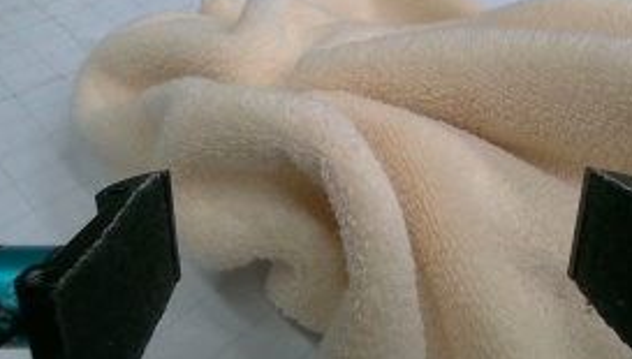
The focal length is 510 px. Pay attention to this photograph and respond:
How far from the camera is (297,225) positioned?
0.146 m

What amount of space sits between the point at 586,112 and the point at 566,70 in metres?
0.014

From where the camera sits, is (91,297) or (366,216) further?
(366,216)

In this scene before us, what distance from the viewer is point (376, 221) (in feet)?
0.348

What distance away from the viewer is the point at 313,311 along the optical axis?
6.24 inches

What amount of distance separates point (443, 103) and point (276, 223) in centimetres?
6.3

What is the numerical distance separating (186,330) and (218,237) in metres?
0.041

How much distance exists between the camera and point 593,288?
0.304 ft

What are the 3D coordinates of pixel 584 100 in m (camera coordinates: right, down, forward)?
(0.075, -0.022, 0.140)

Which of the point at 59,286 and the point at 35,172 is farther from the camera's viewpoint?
the point at 35,172

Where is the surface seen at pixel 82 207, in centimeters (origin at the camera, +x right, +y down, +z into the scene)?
(-9.4, 1.1, 20.3)

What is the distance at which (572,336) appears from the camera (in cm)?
11.8

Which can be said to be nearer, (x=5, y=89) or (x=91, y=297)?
(x=91, y=297)

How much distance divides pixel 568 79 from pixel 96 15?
0.887 feet

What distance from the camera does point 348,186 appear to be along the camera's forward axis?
0.362ft

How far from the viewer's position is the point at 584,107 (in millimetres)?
140

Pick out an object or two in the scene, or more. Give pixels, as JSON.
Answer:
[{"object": "towel", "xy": [431, 167]}]

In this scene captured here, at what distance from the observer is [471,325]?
0.131 meters
